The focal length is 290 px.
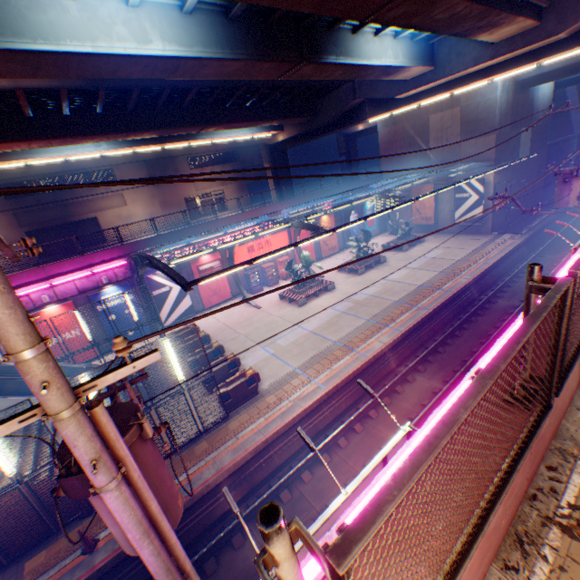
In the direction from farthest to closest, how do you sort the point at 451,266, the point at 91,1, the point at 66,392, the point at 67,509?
the point at 451,266 > the point at 67,509 > the point at 91,1 > the point at 66,392

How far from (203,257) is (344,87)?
1850 cm

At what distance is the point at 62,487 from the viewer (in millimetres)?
2814

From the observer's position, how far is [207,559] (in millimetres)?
9086

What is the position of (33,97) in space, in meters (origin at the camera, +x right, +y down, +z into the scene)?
(-13.04, -9.81, 14.77)

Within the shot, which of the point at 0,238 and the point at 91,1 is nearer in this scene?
the point at 0,238

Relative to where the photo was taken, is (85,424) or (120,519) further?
(120,519)

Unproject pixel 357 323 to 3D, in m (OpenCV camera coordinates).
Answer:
(4.26, 2.09, 18.28)

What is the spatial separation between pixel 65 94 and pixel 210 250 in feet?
37.4

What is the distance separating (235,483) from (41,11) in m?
15.9

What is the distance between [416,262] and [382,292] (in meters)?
6.68

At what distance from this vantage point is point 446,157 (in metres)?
29.6

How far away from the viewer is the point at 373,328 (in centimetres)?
1738

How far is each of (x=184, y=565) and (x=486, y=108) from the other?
114 ft

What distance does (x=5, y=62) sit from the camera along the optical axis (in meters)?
8.31

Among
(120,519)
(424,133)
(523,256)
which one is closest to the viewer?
(120,519)

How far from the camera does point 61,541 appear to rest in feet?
30.8

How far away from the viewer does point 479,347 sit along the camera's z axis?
1583cm

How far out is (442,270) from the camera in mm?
23250

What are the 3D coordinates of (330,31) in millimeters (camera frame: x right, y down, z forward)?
(1883, -12079, 13539)

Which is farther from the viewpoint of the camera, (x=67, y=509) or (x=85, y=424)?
(x=67, y=509)

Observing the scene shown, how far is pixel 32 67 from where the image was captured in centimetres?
883

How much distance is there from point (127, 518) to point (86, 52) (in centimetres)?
1194
